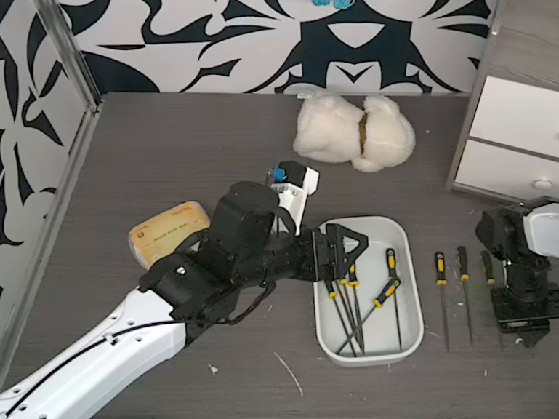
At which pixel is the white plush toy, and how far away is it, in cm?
(374, 136), 105.0 cm
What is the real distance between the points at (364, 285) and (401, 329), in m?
0.10
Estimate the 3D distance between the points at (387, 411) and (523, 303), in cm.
25.8
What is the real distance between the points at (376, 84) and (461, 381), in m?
0.66
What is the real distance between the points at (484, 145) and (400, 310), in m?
0.31
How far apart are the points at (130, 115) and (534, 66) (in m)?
0.83
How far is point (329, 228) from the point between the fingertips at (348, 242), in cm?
9.0
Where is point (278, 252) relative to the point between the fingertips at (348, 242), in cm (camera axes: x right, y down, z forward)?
-8.5, -0.6, -11.1
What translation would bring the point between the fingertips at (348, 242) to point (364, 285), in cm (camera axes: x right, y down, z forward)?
3.3, 10.4, 18.7
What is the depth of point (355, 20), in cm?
112.1
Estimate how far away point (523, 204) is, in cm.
74.3
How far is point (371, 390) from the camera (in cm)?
83.8
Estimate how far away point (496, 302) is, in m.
0.84
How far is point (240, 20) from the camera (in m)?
1.12
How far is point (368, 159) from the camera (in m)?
1.07
